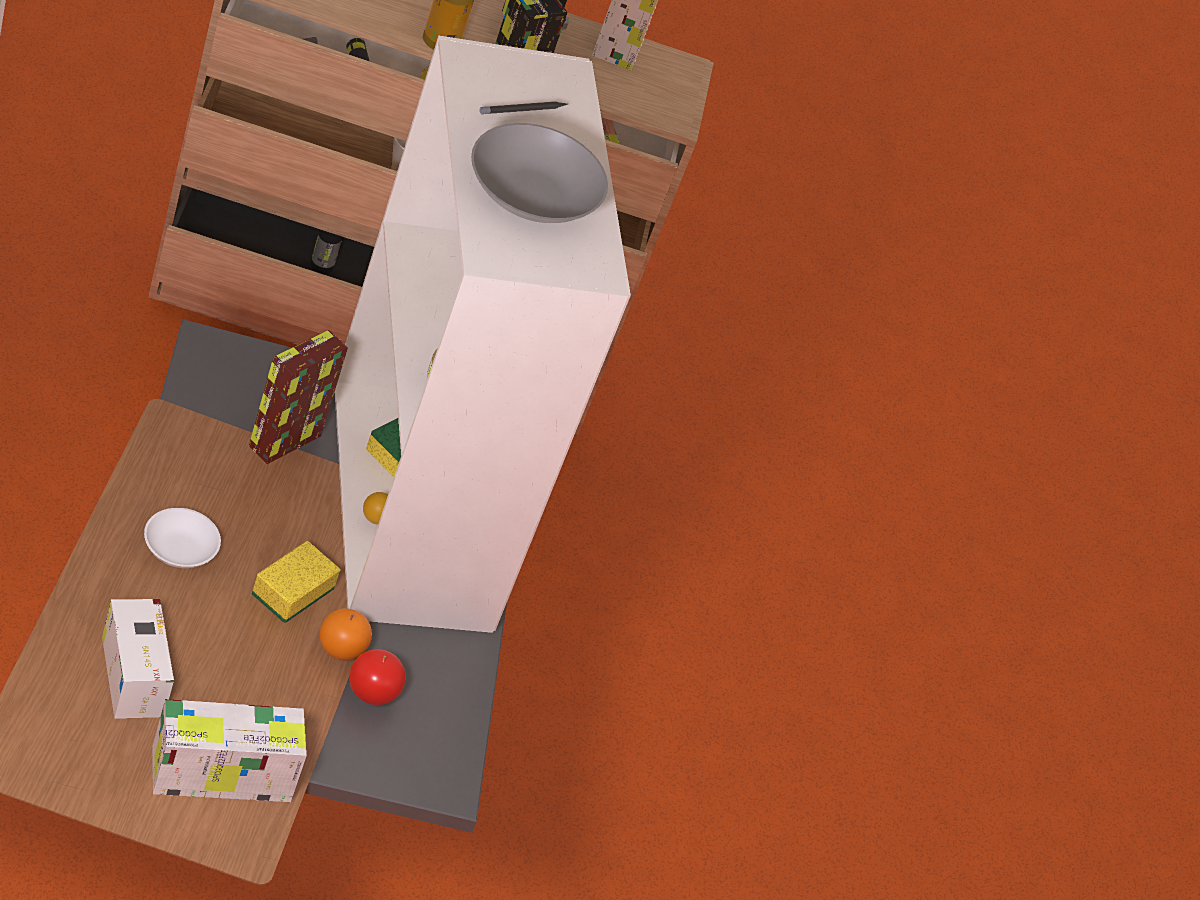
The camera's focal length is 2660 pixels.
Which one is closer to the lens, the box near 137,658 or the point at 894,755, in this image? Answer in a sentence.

Of the box near 137,658 and the point at 894,755, the lower depth value goes to the box near 137,658.

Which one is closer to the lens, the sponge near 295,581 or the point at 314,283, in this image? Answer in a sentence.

Of the sponge near 295,581 and the point at 314,283, the lower depth value goes to the sponge near 295,581.

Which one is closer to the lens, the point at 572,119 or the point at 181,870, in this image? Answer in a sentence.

Of the point at 572,119 and the point at 181,870, the lower depth value goes to the point at 572,119.

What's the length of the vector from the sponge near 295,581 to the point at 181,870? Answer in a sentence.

The direct distance between the sponge near 295,581 and the point at 181,870 works out to 0.86 metres.

